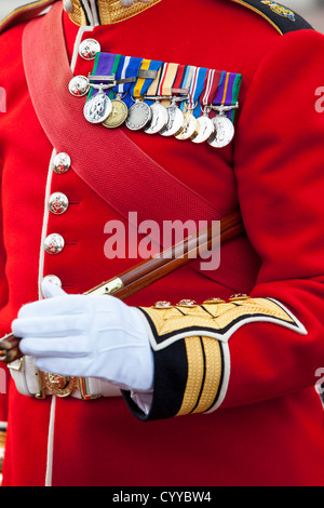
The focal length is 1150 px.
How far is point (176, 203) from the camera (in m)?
1.413
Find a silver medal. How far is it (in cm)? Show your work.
Pixel: (97, 108)
Opposite edges: (90, 122), (105, 94)
Size in pixels = √((105 − 90)² + (122 − 94)²) = 32 px
Real size ≈ 3.9 cm
Depth = focal length × real size / size in pixels = 1150 × 3.9 / 32 = 140.2 cm
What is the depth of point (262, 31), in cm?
145.3
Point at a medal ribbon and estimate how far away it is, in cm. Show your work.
Pixel: (197, 90)
Opposite edges: (193, 115), (200, 67)
Size in pixels = √((200 − 193)² + (115 − 67)²) = 49 px
Real size ≈ 6.0 cm
Depth = focal length × real size / size in pixels = 1150 × 6.0 / 49 = 140.8 cm
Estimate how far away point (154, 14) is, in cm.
147.2
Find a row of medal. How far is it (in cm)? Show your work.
Pixel: (160, 98)
Opposite edges: (69, 83), (233, 111)
Size in pixels = √((233 − 69)² + (111 − 83)²) = 166 px
Real size ≈ 20.7 cm
Depth = focal length × real size / size in pixels = 1150 × 20.7 / 166 = 143.4 cm
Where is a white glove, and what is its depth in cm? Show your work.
Pixel: (86, 338)
Opposite edges: (18, 315), (152, 361)
Size in pixels = √((152 − 18)² + (361 − 315)²) = 142 px
Real size ≈ 15.1 cm
Depth = focal length × real size / size in pixels = 1150 × 15.1 / 142 = 122.3 cm
